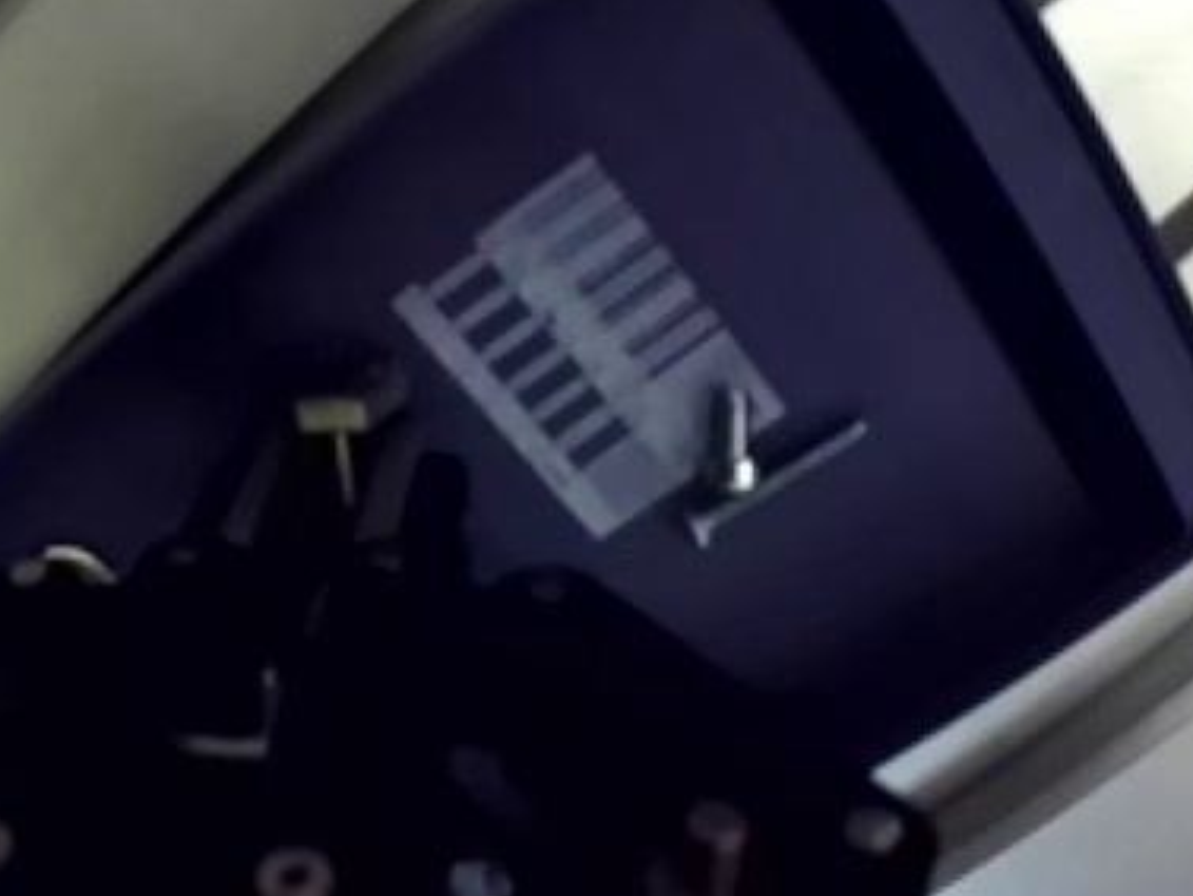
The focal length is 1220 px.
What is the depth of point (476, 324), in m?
0.17
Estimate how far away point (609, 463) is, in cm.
18.4
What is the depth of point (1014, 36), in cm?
13.8
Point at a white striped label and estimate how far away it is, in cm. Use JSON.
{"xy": [580, 334], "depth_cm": 17.5}
